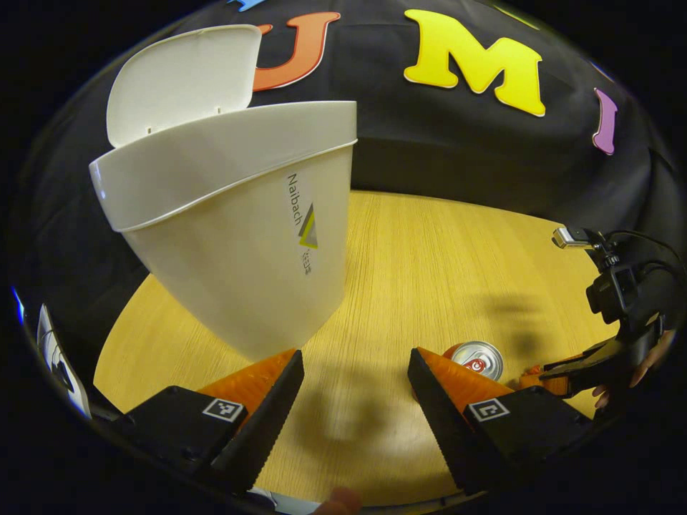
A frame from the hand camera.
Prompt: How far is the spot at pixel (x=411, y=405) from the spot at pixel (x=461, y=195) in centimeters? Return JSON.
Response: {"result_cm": 53.5}

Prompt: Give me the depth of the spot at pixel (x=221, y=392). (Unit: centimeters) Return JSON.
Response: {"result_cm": 8.3}

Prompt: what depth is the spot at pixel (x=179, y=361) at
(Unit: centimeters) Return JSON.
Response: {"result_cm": 22.8}

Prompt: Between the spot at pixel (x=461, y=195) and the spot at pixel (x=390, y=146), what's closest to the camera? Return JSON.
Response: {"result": "spot at pixel (x=390, y=146)"}

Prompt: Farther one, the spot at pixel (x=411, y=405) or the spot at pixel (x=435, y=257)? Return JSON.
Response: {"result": "spot at pixel (x=435, y=257)"}

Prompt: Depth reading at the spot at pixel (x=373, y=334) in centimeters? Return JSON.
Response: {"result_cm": 28.2}

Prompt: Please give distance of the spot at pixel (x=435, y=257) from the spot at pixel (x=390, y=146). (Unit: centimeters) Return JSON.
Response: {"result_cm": 28.1}

